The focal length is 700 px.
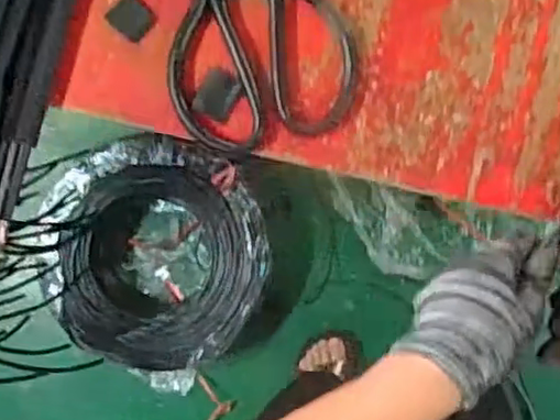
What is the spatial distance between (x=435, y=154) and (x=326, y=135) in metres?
0.071

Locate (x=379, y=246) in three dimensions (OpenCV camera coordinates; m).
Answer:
(0.173, 0.064, 1.199)

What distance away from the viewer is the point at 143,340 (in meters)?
1.222

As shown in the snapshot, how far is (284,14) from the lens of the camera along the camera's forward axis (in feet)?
1.477

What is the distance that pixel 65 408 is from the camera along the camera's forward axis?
1317mm

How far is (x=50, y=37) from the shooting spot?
0.465 meters

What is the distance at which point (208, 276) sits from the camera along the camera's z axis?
3.825 ft

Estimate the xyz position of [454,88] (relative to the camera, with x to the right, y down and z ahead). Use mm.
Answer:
(113, -77, 443)

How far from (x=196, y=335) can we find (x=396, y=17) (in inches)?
31.10

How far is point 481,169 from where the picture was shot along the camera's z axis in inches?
17.43

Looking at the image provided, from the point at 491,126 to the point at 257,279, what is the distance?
0.736m

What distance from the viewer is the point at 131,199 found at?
121.3 centimetres

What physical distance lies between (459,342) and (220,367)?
0.892m

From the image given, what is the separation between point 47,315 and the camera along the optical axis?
116.4 centimetres

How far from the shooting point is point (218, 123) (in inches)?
18.13

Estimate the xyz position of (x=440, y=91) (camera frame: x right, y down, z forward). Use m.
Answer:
(0.104, -0.075, 0.444)
